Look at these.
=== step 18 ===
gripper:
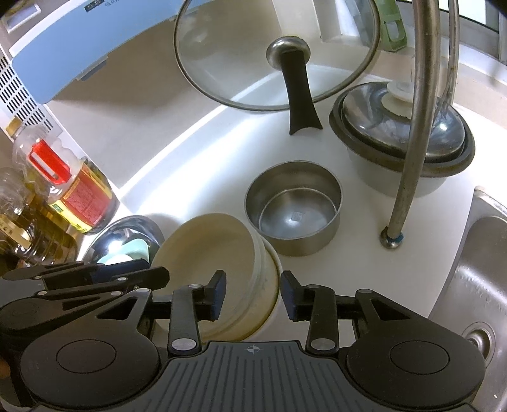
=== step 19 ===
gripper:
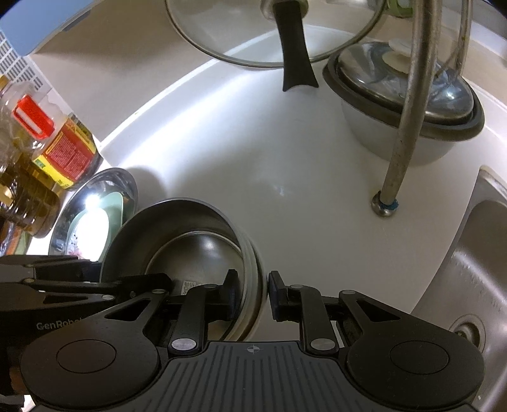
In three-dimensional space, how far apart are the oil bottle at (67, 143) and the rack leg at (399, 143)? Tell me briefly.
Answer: About 48.3 cm.
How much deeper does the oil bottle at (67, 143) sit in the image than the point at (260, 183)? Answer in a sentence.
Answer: It's 4.3 cm farther away.
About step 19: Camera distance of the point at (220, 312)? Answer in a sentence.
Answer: It's roughly 8.8 cm from the lens.
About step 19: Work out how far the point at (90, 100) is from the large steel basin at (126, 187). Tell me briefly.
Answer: Looks like 16.1 cm.
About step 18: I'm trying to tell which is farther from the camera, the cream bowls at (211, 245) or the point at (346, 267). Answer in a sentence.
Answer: The point at (346, 267) is farther.
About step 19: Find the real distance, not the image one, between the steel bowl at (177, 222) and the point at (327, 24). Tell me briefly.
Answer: 48.3 cm or so.
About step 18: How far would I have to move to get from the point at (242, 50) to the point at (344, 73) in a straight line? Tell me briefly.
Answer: Close to 21.2 cm.
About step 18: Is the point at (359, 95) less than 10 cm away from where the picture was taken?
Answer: Nope
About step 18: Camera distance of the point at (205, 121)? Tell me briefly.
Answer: Estimated at 41.6 cm.
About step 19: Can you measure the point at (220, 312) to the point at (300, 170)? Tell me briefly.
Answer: Looks like 21.8 cm.
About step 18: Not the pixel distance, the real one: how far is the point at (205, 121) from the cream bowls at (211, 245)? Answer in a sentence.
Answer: I get 30.0 cm.
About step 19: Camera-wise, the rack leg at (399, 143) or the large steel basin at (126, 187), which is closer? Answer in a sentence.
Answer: The rack leg is in front.
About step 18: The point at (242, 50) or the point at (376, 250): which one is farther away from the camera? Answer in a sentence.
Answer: That would be the point at (242, 50).
